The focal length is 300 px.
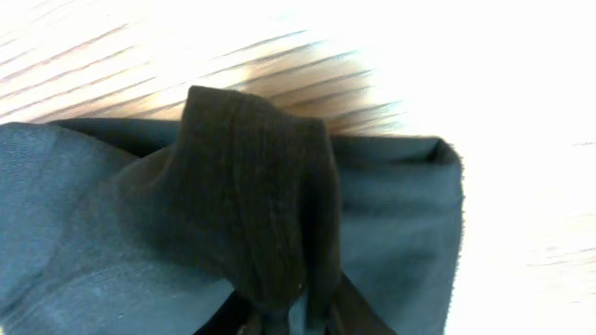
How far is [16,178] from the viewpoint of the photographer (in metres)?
0.135

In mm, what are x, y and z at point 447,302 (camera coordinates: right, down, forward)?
(78, 70, 154)

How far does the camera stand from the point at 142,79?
0.467 ft

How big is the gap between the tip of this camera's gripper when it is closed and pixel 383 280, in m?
0.066

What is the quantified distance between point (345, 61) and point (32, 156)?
5.76 inches

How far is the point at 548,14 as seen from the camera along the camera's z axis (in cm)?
11.8

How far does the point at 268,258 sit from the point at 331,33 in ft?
0.312

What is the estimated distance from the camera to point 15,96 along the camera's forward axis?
151 mm

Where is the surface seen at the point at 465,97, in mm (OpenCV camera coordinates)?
(74, -30, 130)

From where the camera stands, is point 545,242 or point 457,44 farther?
point 545,242

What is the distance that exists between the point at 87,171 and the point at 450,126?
16.4 centimetres

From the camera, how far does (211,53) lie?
0.444 ft

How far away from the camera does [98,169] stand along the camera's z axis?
5.31 inches

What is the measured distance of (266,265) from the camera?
0.087 meters

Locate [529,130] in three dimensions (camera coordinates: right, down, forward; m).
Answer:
(0.103, -0.016, 0.132)

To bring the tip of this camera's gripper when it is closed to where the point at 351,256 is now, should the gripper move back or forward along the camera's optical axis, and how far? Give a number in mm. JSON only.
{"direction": "forward", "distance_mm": 44}

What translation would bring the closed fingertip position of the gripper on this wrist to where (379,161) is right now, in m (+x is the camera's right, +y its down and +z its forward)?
(0.038, -0.037, 0.040)

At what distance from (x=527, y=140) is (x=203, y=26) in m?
0.152

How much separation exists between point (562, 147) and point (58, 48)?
0.236m

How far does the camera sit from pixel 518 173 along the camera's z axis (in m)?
0.138

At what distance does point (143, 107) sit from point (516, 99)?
0.556ft

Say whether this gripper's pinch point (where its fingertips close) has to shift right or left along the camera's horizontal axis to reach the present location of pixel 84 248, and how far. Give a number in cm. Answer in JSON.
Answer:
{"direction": "left", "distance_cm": 9.0}

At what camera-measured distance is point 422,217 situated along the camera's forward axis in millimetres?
136
